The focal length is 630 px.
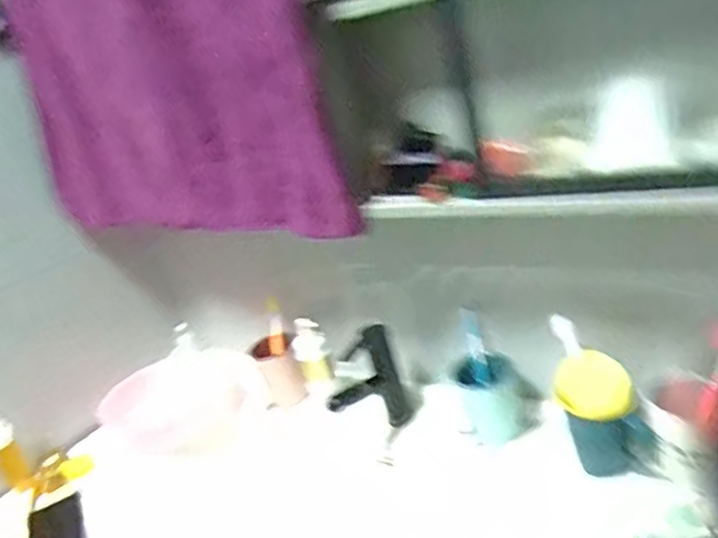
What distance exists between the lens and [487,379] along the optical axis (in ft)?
2.816

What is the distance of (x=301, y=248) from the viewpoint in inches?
58.43

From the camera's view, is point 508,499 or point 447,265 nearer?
point 508,499

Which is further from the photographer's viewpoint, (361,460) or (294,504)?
(294,504)

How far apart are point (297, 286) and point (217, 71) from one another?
79.0 centimetres

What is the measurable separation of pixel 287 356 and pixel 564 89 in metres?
0.607

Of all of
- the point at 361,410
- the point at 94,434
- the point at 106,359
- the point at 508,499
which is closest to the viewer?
the point at 508,499

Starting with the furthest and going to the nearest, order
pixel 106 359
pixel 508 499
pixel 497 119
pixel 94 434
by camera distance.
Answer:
pixel 106 359
pixel 94 434
pixel 508 499
pixel 497 119

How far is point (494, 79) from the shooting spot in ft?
2.138

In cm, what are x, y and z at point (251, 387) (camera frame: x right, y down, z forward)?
(-19.0, 21.1, 112.1)

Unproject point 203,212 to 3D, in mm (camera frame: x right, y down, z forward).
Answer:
(-287, -104, 1161)

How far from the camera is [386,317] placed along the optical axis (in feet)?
3.996

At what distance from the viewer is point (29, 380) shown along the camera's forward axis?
50.04 inches

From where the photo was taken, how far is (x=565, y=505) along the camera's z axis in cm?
87.0

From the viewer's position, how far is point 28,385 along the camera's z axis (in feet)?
4.198

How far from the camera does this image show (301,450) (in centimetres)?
111.2

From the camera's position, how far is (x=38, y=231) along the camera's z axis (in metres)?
1.026

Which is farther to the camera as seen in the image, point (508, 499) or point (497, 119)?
point (508, 499)

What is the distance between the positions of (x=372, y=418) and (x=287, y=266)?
1.943 ft

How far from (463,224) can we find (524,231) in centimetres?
10.8

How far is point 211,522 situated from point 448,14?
0.966m

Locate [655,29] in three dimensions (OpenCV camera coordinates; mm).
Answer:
(302, -245, 641)

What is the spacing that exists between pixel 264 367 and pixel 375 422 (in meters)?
0.215
